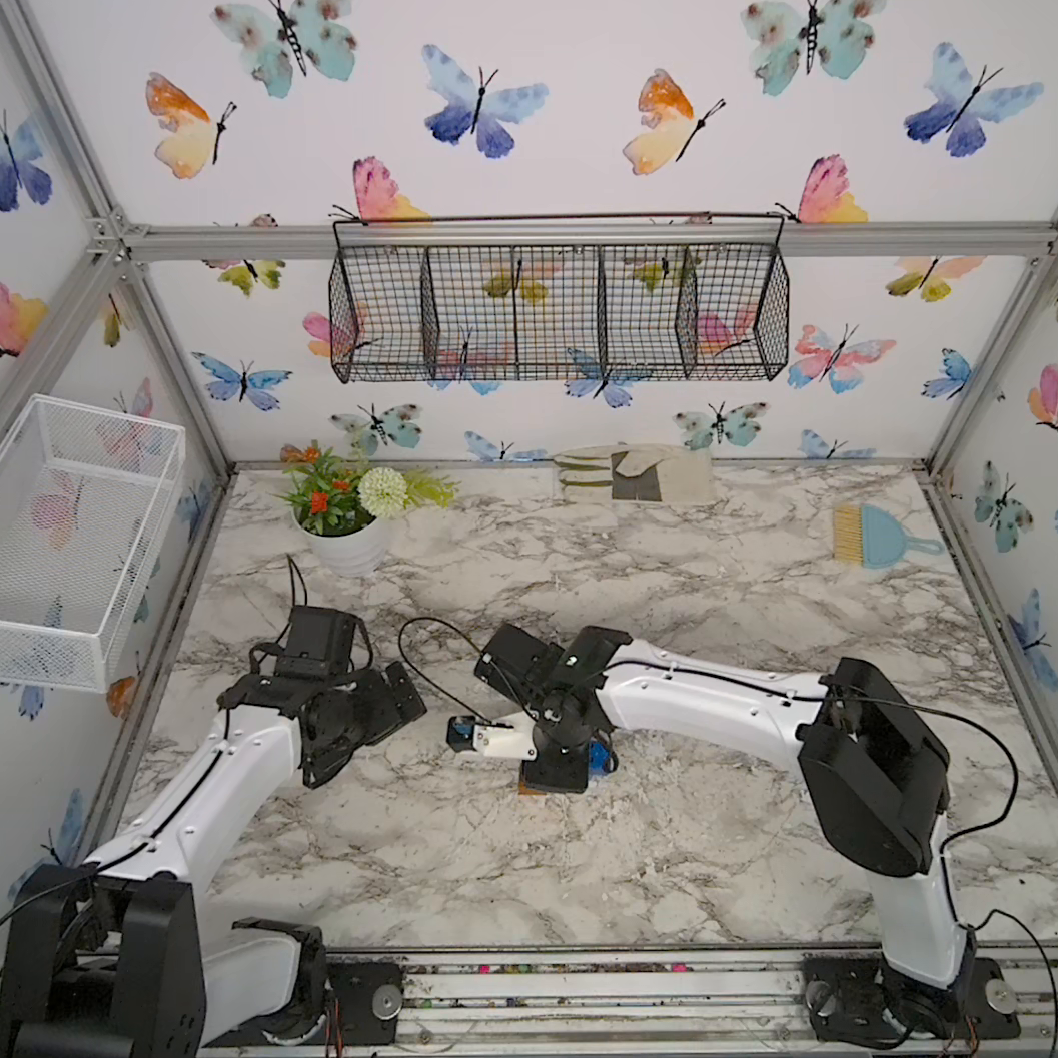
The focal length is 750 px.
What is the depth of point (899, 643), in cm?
102.2
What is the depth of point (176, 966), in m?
0.422
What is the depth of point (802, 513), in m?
1.175
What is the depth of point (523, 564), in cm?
111.8
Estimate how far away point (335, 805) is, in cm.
88.6
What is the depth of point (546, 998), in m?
0.765
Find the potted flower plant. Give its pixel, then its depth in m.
(341, 508), 0.980 m
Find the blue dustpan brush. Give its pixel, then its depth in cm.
(868, 537), 113.8 cm
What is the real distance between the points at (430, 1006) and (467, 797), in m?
0.213
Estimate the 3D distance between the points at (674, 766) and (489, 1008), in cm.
33.0
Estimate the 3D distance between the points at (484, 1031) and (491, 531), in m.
0.642
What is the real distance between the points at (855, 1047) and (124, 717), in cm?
93.6
